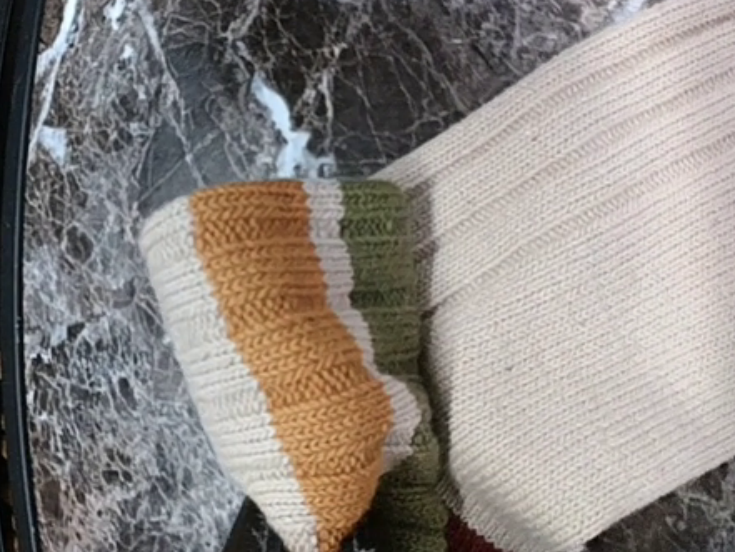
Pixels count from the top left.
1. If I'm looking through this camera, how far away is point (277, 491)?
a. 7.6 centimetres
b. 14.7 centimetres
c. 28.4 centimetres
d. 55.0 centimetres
a
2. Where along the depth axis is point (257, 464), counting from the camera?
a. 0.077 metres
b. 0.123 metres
a
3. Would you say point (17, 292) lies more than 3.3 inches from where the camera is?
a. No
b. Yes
b
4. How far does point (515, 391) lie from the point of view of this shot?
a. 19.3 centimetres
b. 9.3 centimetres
b
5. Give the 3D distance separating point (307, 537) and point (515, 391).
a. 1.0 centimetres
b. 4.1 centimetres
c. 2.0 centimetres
b
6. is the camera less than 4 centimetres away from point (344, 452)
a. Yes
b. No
b
